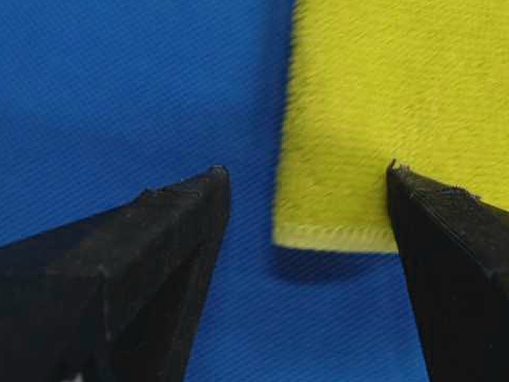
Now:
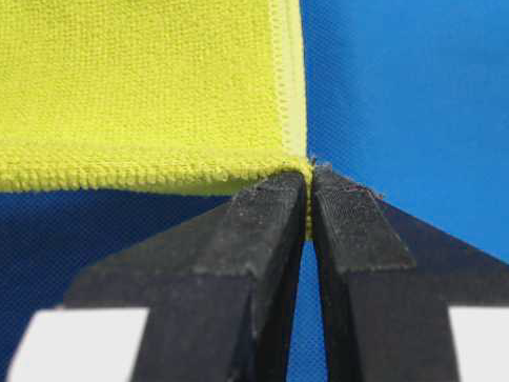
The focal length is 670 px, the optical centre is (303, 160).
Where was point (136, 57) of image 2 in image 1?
out of view
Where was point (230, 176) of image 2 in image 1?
moved
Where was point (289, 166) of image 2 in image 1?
moved
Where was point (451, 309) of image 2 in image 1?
on the gripper
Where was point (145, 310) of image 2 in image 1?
on the gripper
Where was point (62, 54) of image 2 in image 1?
out of view
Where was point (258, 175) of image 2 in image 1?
moved
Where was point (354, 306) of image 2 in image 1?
on the gripper
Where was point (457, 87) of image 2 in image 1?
out of view
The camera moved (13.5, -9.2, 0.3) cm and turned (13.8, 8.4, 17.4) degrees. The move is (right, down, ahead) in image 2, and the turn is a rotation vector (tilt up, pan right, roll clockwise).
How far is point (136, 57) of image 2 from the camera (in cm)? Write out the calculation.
In image 1: out of view, so can't triangulate
Depth by eye ≈ 16.9 cm
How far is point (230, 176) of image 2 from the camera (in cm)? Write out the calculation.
In image 1: it moved, so can't triangulate
Depth by eye ≈ 14.5 cm
